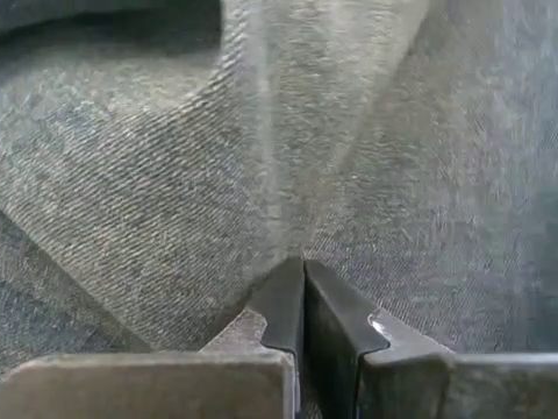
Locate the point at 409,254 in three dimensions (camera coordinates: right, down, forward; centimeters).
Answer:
(4.0, 1.4, 11.7)

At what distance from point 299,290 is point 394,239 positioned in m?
0.045

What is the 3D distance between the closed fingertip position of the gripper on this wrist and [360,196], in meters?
0.031

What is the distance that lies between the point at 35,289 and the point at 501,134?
149 mm

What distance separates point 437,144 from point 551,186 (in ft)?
0.156

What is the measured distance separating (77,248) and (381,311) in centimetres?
7.3

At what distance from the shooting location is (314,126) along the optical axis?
0.106 meters

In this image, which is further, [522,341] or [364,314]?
[522,341]

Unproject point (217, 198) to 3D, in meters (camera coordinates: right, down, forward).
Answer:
(-0.016, -0.003, 0.097)

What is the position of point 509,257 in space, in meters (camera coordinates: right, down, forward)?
(0.078, 0.016, 0.129)

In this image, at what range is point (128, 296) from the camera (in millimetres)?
94

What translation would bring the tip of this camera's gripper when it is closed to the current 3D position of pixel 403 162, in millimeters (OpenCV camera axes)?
(33, -35, 9)

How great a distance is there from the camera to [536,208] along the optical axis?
0.132 m

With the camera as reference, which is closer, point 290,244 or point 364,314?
point 364,314

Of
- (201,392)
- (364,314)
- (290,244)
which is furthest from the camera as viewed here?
(290,244)

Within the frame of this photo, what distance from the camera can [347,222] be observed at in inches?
4.40

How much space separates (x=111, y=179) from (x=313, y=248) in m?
0.057

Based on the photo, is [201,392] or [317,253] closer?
[201,392]

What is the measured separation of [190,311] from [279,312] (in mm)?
35

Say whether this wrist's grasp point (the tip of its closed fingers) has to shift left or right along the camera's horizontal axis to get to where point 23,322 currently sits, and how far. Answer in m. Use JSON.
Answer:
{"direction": "left", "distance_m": 0.071}

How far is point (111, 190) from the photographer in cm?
9.1

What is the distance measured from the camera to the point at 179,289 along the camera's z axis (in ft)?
0.315

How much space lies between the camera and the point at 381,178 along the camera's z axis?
11.6cm

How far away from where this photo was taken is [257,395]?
0.117ft

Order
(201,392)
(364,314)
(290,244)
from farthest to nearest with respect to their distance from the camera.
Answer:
(290,244) > (364,314) > (201,392)

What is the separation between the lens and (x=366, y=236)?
0.113 m
